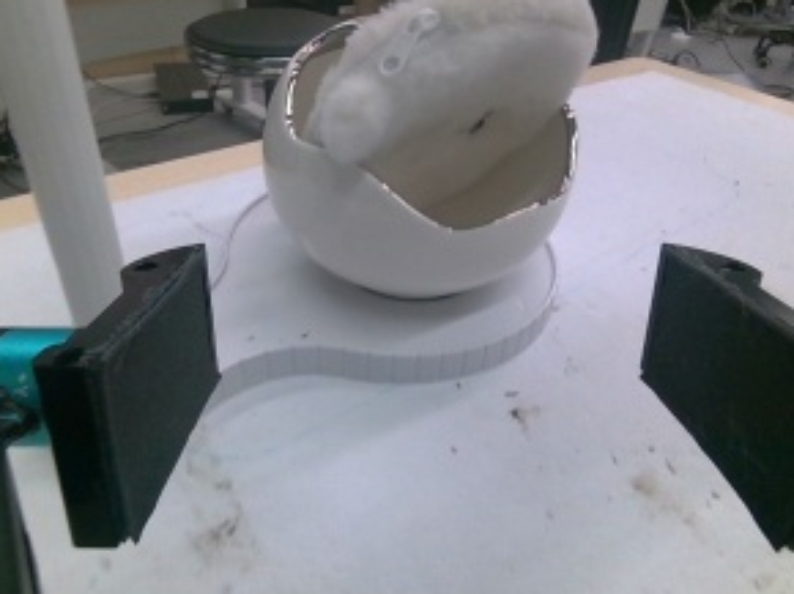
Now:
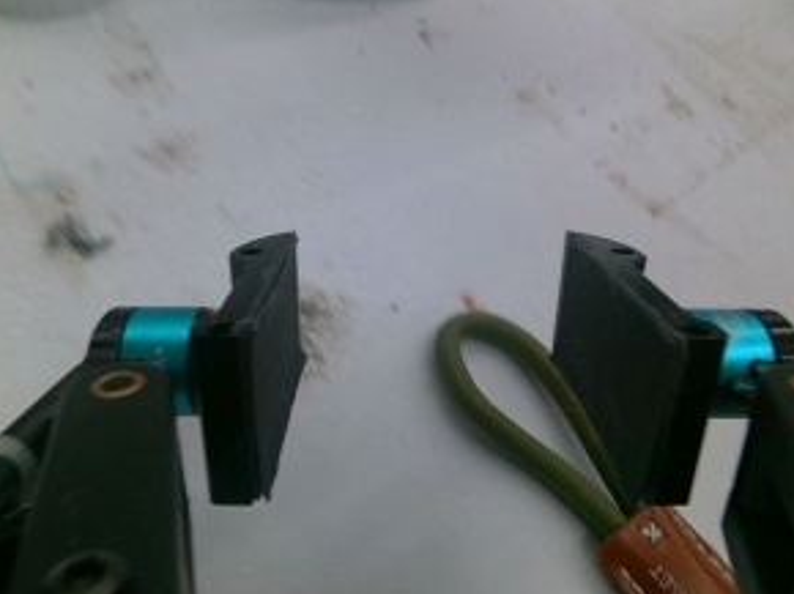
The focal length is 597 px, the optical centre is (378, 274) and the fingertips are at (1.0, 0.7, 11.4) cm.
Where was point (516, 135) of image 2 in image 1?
[648, 553]
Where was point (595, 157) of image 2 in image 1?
[751, 574]
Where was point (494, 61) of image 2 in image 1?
[599, 437]
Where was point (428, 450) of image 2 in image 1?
out of view
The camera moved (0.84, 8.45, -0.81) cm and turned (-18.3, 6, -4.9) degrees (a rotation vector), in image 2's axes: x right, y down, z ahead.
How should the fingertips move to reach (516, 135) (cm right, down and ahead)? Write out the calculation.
Same point in image 1: (648, 553)
Lens distortion: small
Without the rotation = (648, 553) rotated by (18.3, -6, 4.9) degrees = (541, 355)
Parallax in y = 355 - 135 = 220 px
Pixels from centre = 355 - 274 = 81 px
Depth = (focal length * move down - pixels from centre * move ahead) / parallax = (597 * 8.45 - 81 * (-0.81)) / 220 = (5044.65 - (-65.61)) / 220 = 5110.26 / 220 = 23.2 cm
Right of the camera = (x - centre x) * depth / focal length = (516 - 378) * 23.2 / 597 = 5.4 cm
Down from the camera = (y - centre y) * depth / focal length = (135 - 274) * 23.2 / 597 = -5.4 cm
From the fingertips = (right, down, depth) - fingertips = (5.4, -5.4, 23.2) - (1.0, 0.7, 11.4) = (4.4, -6.1, 11.8) cm
Would the fingertips close on that exact spot? no
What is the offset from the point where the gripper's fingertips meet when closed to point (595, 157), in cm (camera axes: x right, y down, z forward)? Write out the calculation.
Same point in image 1: (751, 574)
Lens distortion: small
Without the rotation = (751, 574) rotated by (18.3, -6, 4.9) degrees = (622, 376)
Parallax in y = 376 - 157 = 219 px
Pixels from centre = 376 - 274 = 102 px
Depth = (focal length * move down - pixels from centre * move ahead) / parallax = (597 * 8.45 - 102 * (-0.81)) / 219 = (5044.65 - (-82.62)) / 219 = 5127.27 / 219 = 23.4 cm
Right of the camera = (x - centre x) * depth / focal length = (595 - 378) * 23.4 / 597 = 8.5 cm
Down from the camera = (y - centre y) * depth / focal length = (157 - 274) * 23.4 / 597 = -4.6 cm
From the fingertips = (right, down, depth) - fingertips = (8.5, -4.6, 23.4) - (1.0, 0.7, 11.4) = (7.5, -5.3, 12.0) cm
Would the fingertips close on that exact spot? no
